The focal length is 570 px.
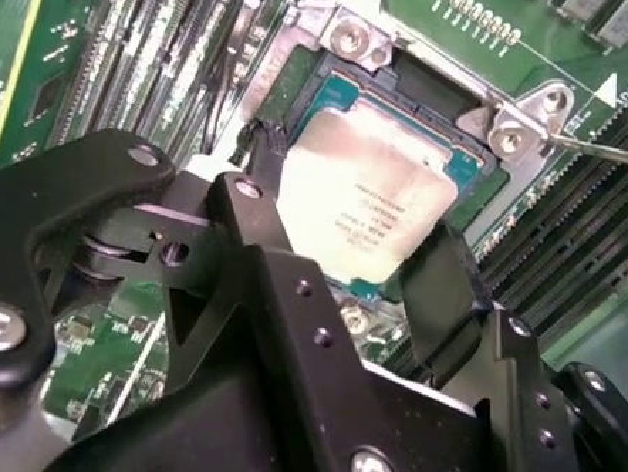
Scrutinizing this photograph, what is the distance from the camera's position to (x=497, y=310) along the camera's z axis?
0.399 ft

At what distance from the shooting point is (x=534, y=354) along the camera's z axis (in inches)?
4.35

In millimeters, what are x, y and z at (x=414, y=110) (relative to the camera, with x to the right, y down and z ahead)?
(25, -31, 140)

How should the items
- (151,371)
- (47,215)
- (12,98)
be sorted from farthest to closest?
(151,371) > (12,98) > (47,215)

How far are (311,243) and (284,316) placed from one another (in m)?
0.077

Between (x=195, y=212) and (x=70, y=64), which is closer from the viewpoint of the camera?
(x=195, y=212)

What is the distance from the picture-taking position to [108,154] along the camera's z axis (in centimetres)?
10.3

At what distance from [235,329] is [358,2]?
0.081m

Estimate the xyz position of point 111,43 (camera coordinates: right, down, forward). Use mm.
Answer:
(-48, -46, 134)

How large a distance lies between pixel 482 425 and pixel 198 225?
6.2cm

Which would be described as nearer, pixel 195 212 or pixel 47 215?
pixel 47 215

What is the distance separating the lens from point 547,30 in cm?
13.1

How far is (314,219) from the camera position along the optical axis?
0.153m

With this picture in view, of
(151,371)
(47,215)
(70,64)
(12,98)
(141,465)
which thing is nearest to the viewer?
(141,465)

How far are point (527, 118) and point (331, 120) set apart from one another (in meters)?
0.048

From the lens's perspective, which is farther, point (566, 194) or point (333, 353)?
point (566, 194)

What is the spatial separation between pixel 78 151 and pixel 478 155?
0.313ft

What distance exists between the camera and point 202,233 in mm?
108

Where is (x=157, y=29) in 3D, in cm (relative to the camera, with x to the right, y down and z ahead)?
(-3.7, -4.9, 13.3)

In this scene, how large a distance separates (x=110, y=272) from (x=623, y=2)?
12.1 cm

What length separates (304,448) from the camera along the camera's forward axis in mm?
66

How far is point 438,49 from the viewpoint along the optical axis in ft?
0.441

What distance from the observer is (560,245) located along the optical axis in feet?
0.522
